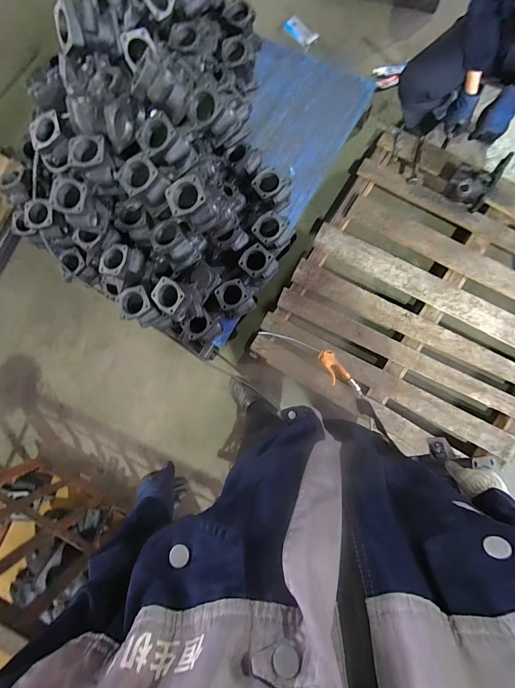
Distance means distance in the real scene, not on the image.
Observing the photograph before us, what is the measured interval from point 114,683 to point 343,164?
173.0 centimetres

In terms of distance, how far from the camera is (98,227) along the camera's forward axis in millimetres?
1030

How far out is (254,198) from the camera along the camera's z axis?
125.4cm

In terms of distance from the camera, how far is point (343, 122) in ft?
4.136

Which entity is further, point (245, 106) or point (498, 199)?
point (498, 199)

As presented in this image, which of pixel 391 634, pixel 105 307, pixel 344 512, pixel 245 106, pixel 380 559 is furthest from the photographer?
pixel 105 307

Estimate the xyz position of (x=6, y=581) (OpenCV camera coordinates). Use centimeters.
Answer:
(-90.3, 85.2, 118.8)

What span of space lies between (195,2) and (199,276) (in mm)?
903

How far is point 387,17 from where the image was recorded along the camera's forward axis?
1414mm

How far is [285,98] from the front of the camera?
129.3 cm

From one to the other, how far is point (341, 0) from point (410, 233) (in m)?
1.162

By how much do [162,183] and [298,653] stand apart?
102.0cm

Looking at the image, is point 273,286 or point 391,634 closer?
point 391,634

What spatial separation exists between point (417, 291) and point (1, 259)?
180.4 centimetres

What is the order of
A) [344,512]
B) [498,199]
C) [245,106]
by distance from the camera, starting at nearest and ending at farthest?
[344,512]
[245,106]
[498,199]

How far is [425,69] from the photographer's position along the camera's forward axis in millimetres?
1019

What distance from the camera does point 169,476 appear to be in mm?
618

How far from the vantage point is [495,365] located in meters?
1.150

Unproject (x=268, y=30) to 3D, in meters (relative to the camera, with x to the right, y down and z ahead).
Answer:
(0.050, -1.419, 1.496)

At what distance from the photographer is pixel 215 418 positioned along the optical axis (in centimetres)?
139.4

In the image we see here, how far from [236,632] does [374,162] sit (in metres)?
1.460

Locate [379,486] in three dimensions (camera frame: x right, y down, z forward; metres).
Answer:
(0.101, 0.118, 0.273)

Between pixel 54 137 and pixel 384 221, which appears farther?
pixel 384 221
